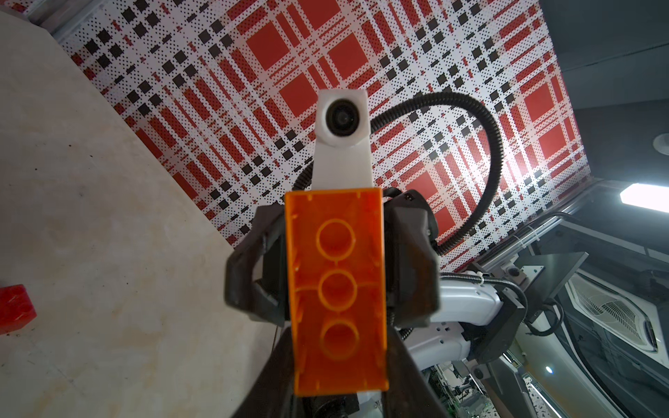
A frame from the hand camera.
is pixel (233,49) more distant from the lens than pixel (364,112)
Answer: Yes.
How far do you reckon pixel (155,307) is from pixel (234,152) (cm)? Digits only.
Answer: 35.8
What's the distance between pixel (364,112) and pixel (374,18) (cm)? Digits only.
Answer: 53.6
